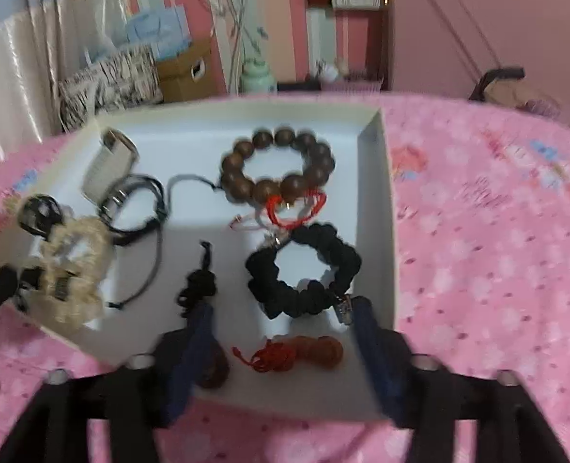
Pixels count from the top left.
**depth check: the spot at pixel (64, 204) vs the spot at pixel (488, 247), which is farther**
spot at pixel (64, 204)

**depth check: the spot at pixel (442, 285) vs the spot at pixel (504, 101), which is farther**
spot at pixel (504, 101)

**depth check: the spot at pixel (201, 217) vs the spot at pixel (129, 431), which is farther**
spot at pixel (201, 217)

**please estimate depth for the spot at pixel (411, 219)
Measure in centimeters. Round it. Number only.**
20

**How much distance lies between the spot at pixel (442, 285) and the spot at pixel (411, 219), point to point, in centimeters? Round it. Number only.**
6

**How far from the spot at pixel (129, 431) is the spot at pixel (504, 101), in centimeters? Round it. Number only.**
100

